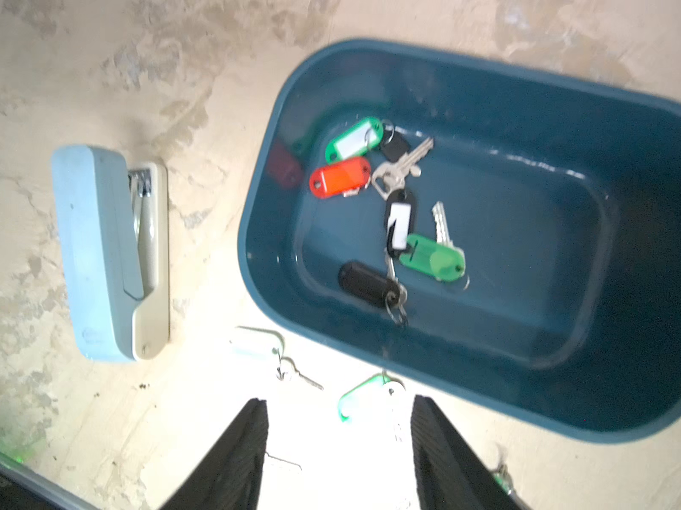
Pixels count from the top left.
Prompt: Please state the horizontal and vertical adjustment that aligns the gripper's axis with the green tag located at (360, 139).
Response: Aligning the claw with the green tag located at (360, 139) in the gripper frame takes 0.6 in to the right and 2.4 in up.

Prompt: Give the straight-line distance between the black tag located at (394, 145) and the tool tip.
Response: The black tag located at (394, 145) is 7.3 in away.

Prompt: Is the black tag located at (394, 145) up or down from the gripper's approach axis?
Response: For pointing at the black tag located at (394, 145), the required vertical shift in the gripper frame is up.

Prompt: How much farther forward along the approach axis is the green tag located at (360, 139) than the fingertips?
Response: Approximately 6.9 in.

